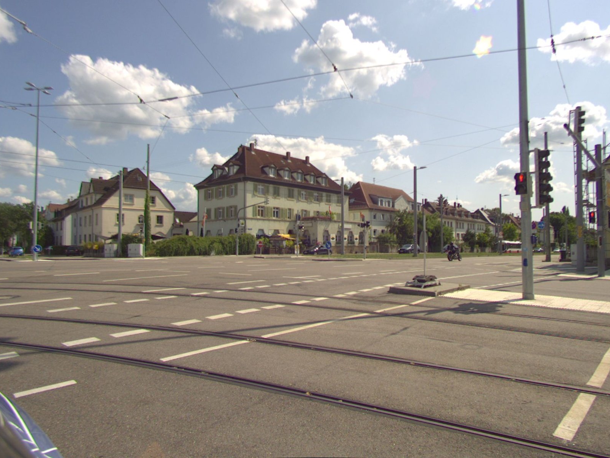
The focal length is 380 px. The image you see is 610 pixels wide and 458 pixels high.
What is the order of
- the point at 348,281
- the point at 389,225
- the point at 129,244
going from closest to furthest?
the point at 348,281
the point at 129,244
the point at 389,225

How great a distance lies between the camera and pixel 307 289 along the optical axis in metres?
11.4

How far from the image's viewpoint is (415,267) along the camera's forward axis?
2308 cm

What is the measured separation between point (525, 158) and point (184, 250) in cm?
3807

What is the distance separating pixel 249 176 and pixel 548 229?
36.2m

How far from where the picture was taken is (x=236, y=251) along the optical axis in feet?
150

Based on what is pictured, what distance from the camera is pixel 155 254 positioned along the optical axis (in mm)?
41730

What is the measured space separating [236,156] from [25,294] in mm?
51550

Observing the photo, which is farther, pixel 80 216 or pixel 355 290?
pixel 80 216

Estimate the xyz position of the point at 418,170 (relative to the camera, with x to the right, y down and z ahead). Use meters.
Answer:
(11.15, -5.59, 36.74)

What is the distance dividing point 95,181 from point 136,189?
27.1 feet

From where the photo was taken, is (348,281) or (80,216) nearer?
(348,281)

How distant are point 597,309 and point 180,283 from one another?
11517 millimetres

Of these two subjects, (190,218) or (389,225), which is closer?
(190,218)

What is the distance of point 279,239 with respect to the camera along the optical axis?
50.6m

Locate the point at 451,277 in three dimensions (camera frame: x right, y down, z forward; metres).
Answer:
(6.49, 2.06, 16.54)

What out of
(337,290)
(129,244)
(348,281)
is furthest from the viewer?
(129,244)

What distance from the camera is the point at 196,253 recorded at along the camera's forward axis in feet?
140

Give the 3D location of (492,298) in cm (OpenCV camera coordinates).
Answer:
(463, 166, 919)

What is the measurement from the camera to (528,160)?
30.5 feet

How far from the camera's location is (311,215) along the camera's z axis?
200 ft

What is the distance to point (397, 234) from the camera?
72320mm

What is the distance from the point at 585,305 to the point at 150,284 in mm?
12015
